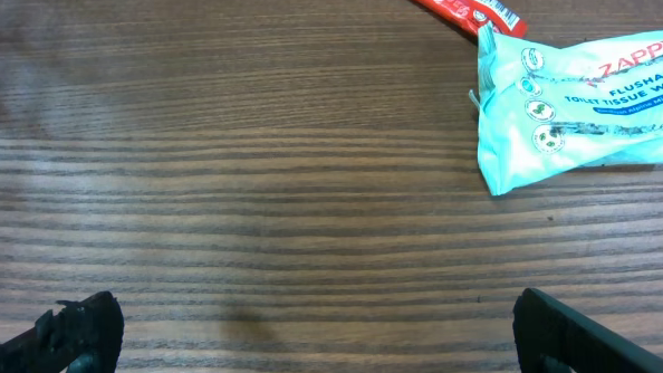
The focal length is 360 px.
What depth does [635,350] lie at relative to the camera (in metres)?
0.065

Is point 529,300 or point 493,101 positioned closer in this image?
point 529,300

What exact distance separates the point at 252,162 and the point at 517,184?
0.421ft

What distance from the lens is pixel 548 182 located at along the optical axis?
0.192m

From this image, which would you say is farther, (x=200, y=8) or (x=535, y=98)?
(x=200, y=8)

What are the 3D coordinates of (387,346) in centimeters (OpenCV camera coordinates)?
(2.5, 7.2, 16.4)

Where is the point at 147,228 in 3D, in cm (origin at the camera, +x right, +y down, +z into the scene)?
(-8.4, 1.9, 16.5)

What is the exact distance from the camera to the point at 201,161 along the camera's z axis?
0.575 ft

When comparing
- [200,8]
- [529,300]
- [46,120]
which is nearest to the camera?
[529,300]

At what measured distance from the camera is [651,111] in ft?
0.559

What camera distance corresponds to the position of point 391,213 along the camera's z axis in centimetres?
17.9

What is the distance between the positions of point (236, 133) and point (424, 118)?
0.099 metres

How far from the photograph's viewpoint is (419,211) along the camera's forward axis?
18.1 centimetres

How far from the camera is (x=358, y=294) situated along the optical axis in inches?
6.62

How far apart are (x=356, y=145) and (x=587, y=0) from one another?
7.17 inches

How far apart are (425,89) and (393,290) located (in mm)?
108

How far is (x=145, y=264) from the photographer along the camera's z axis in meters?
0.161

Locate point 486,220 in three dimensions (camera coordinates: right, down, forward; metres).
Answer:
(0.078, 0.017, 0.184)

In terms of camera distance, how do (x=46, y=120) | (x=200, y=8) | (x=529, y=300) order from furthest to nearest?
(x=200, y=8)
(x=46, y=120)
(x=529, y=300)

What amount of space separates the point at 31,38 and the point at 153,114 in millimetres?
77

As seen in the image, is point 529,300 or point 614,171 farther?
point 614,171

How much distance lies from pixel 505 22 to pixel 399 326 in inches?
6.90

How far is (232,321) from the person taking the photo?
0.159 meters
